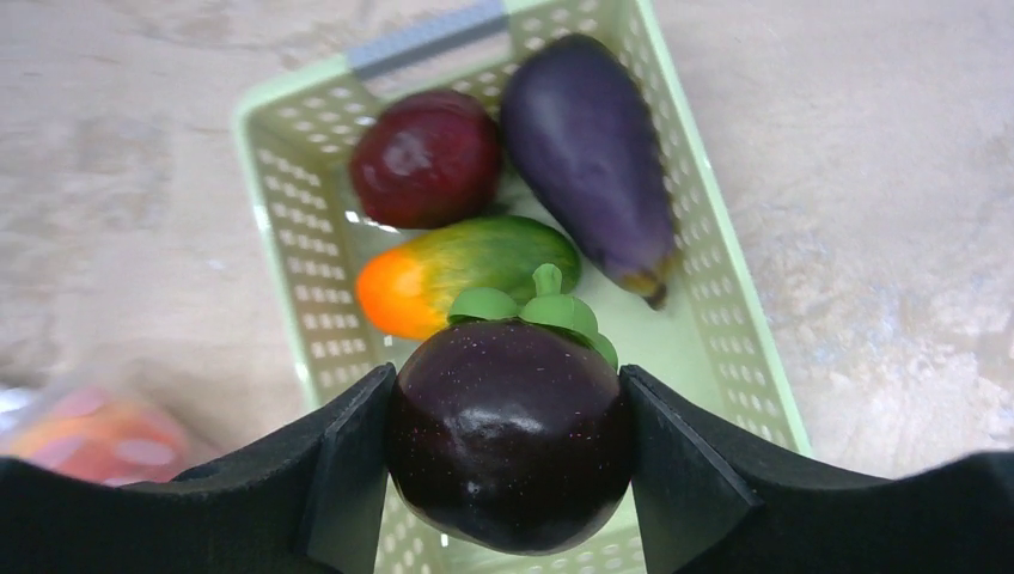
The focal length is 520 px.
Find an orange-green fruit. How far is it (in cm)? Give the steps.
Pixel: (487, 251)
Edge pixels: (361, 307), (567, 239)
Size in the image = √((567 − 361)² + (307 − 239)²) = 217 px
True size ≈ 11.6 cm
Depth = focal length × true size / size in the image = 520 × 11.6 / 217 = 27.8 cm
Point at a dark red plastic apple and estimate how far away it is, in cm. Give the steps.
Pixel: (427, 158)
Edge pixels: (351, 174), (499, 146)
Size in the image = √((499 − 351)² + (174 − 146)²) = 151 px
True size ≈ 7.9 cm
Depth = focal length × true size / size in the image = 520 × 7.9 / 151 = 27.2 cm
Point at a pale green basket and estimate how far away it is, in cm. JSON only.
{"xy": [702, 343], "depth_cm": 30.5}
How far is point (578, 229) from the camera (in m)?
0.272
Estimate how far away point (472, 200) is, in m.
0.279
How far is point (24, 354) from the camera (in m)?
0.345
